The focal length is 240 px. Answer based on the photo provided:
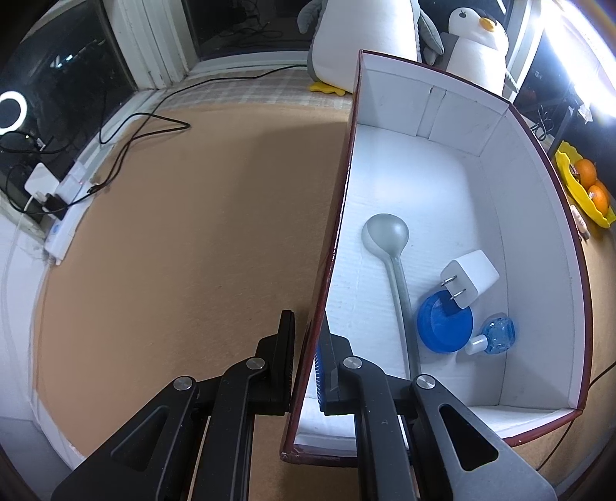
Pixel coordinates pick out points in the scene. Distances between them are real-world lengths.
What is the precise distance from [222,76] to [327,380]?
20.60 inches

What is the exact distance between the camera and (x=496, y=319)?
0.490 feet

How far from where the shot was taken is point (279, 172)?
0.755 ft

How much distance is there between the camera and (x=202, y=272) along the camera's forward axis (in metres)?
0.189

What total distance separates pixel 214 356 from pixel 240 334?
0.092 feet

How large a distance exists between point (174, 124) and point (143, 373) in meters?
0.344

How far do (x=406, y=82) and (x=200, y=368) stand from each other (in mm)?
337

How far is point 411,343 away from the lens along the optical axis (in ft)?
0.518

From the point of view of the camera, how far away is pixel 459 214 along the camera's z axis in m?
0.203

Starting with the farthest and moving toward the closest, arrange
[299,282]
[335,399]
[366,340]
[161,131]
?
[161,131], [299,282], [366,340], [335,399]

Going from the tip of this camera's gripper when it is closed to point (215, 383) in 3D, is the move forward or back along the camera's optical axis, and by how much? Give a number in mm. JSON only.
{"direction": "back", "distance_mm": 58}

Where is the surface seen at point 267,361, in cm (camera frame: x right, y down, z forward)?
(-1.3, 3.9, 8.1)

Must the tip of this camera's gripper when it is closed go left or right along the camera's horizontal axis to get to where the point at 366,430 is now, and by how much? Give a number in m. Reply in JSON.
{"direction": "right", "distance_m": 0.017}

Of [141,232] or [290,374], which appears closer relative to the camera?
[290,374]

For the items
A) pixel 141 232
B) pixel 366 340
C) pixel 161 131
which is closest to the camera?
pixel 366 340

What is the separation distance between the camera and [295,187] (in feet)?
0.725

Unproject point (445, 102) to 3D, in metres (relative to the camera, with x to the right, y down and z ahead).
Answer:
(0.162, -0.176, 0.192)

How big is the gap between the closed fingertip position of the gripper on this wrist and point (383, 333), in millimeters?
72

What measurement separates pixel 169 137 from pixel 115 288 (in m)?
0.227

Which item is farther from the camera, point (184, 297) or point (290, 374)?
point (184, 297)

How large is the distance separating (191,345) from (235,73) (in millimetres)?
482

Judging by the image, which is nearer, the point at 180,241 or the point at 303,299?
the point at 303,299

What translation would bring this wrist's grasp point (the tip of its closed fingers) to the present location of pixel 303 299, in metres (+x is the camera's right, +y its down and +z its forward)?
(0.000, -0.002, 0.047)

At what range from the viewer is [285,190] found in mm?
220

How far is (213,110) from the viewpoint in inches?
11.63

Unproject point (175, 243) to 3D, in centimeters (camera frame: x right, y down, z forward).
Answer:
(-12.2, -1.3, 20.2)

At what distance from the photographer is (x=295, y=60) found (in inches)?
13.56
